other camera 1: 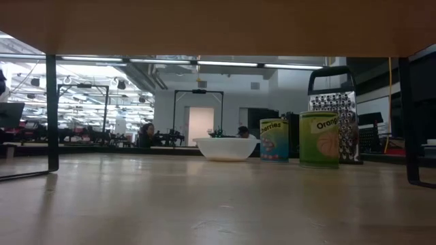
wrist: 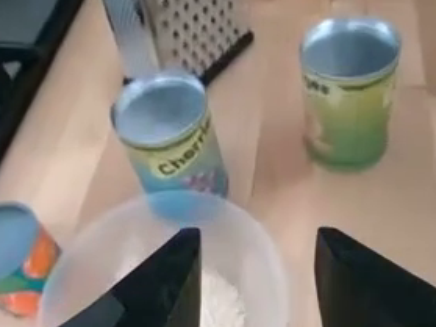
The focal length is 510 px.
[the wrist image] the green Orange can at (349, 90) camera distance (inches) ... 13.0
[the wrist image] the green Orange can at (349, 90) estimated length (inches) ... 4.4
